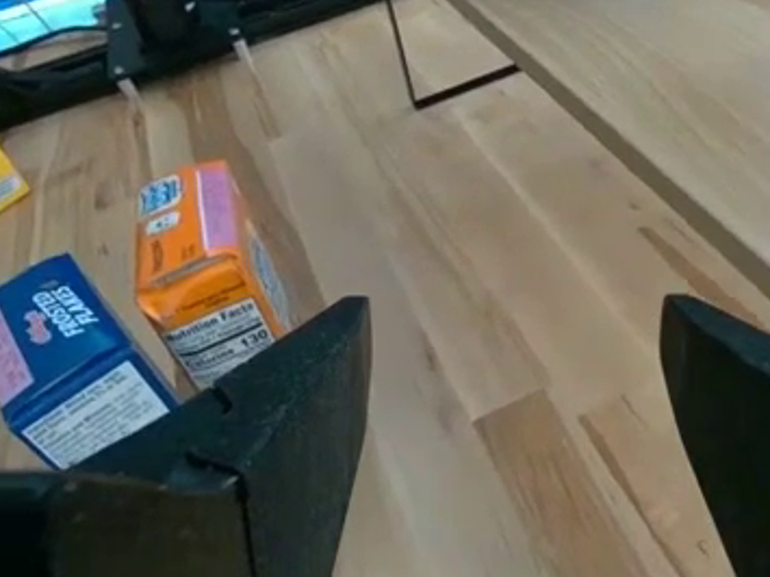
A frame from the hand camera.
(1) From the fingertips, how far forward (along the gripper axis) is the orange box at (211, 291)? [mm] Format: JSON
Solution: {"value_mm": 135}
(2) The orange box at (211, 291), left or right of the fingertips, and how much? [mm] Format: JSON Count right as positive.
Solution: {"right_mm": -101}
